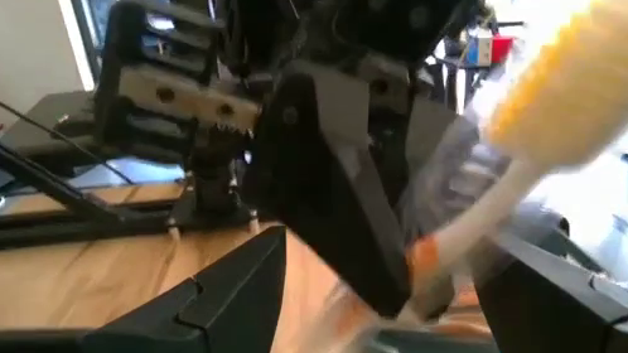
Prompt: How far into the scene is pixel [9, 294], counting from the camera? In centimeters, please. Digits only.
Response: 48.1

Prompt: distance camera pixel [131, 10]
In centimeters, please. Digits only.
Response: 13.8

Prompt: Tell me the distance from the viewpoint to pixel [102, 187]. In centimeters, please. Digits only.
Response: 73.0

